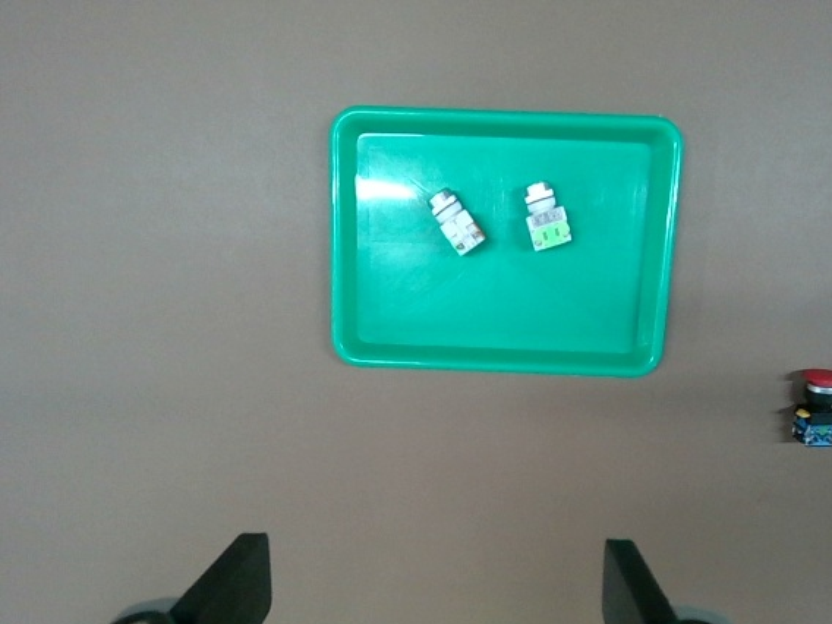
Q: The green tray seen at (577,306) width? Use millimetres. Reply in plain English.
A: The green tray seen at (577,306) is roughly 335mm across.
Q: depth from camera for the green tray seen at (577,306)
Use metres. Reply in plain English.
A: Along the camera's viewing axis, the green tray seen at (577,306) is 0.595m out.
